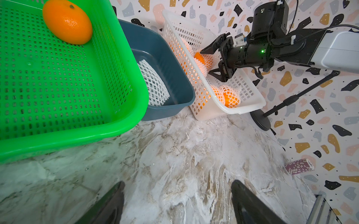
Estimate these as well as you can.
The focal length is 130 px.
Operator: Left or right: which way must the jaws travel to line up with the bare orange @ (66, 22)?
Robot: left
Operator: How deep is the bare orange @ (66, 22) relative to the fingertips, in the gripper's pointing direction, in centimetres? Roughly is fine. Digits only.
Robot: 22
